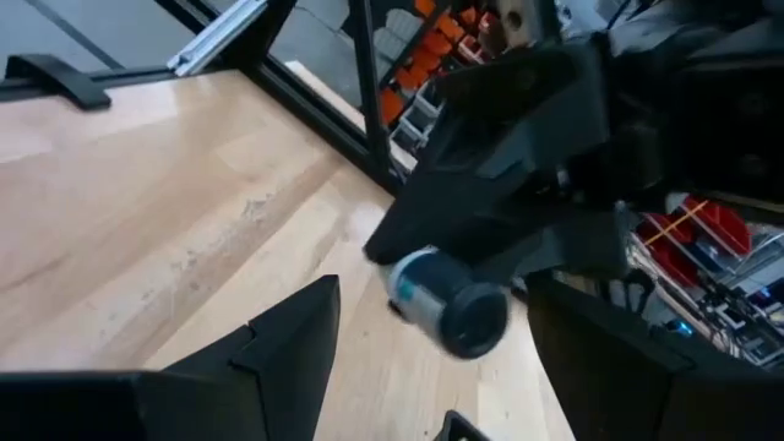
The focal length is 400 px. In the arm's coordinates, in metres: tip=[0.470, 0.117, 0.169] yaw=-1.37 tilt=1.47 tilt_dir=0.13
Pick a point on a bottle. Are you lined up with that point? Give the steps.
Bottle: at (444, 300)
Going straight down, the gripper lands at: (433, 291)
Gap right in the image ≈ -0.007 m (measured parallel to the ground, though from here the point appears right of the landing spot)
Gap up in the image ≈ -0.021 m
Image right, in the arm's axes = (cos(yaw), sin(yaw)) = (cos(-1.37), sin(-1.37)) = (0.199, -0.980)
Image up, in the arm's axes = (-sin(yaw), cos(yaw)) = (0.980, 0.199)
Move = gap right * image right + gap up * image up = -0.007 * (0.199, -0.980) + (-0.021) * (0.980, 0.199) = (-0.022, 0.003) m
Target = tip + move = (0.470, 0.117) + (-0.022, 0.003) = (0.448, 0.120) m
Length of the move = sqrt((-0.022)^2 + 0.003^2) = 0.022 m
Lined up (within 0.02 m)? 0.022 >= 0.02, so no
